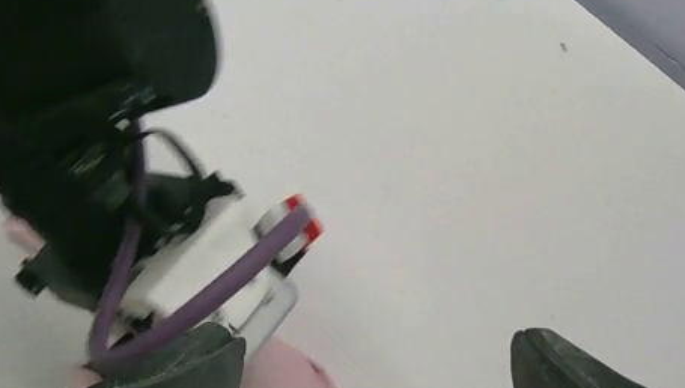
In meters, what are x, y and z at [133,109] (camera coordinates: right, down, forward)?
(-0.070, -0.028, 0.227)

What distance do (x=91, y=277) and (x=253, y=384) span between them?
148 millimetres

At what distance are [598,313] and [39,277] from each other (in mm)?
376

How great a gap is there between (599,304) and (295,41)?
0.33 m

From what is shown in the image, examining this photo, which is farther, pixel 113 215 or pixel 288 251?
pixel 113 215

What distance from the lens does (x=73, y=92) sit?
0.23 m

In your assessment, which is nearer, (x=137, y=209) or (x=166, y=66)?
(x=166, y=66)

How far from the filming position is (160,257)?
0.912 ft

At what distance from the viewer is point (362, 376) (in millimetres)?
422

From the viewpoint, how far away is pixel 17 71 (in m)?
0.23

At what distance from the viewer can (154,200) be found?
289 millimetres

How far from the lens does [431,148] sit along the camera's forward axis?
1.754 feet

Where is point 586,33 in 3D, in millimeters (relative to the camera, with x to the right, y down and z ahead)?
(243, -158, 644)

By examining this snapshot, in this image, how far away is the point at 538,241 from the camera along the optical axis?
50.1 cm

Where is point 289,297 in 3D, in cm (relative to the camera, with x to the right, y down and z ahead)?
(-2.0, 4.0, 25.0)

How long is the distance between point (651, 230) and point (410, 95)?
232 mm

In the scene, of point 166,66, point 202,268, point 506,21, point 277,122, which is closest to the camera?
point 166,66

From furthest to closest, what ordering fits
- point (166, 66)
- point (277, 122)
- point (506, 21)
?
point (506, 21) → point (277, 122) → point (166, 66)

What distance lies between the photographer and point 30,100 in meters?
0.23

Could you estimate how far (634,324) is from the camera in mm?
473

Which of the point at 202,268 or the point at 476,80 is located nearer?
the point at 202,268

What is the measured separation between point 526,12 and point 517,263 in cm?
28.5
